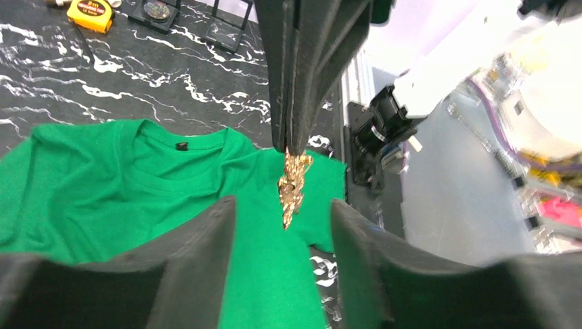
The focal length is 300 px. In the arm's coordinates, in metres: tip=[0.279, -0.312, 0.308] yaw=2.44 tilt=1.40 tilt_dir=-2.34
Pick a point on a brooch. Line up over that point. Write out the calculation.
Brooch: at (292, 188)
Spot straight below the gripper: (280, 202)
Gap right in the image ≈ 0.002 m
Gap up in the image ≈ 0.003 m
Image right, in the arm's axes = (cos(yaw), sin(yaw)) = (cos(2.44), sin(2.44)) = (-0.764, 0.645)
Image up, in the arm's axes = (-sin(yaw), cos(yaw)) = (-0.645, -0.764)
Move = gap right · image right + gap up · image up = 0.002 · (-0.764, 0.645) + 0.003 · (-0.645, -0.764) = (-0.003, -0.001) m
New position = tip + move = (0.279, -0.312) + (-0.003, -0.001) = (0.276, -0.313) m
Length of the move = √((-0.003)² + (-0.001)²) = 0.003 m
Lined up to begin with (within 0.02 m)? 0.003 < 0.02, so yes
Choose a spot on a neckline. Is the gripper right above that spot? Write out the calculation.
Neckline: at (180, 146)
Spot straight below the gripper: (280, 202)
Gap right in the image ≈ -0.056 m
Gap up in the image ≈ 0.189 m
Image right, in the arm's axes = (cos(yaw), sin(yaw)) = (cos(2.44), sin(2.44)) = (-0.764, 0.645)
Image up, in the arm's axes = (-sin(yaw), cos(yaw)) = (-0.645, -0.764)
Move = gap right · image right + gap up · image up = -0.056 · (-0.764, 0.645) + 0.189 · (-0.645, -0.764) = (-0.079, -0.181) m
New position = tip + move = (0.279, -0.312) + (-0.079, -0.181) = (0.200, -0.493) m
Length of the move = √((-0.079)² + (-0.181)²) = 0.197 m
Lined up (within 0.02 m)? 0.197 ≥ 0.02, so no
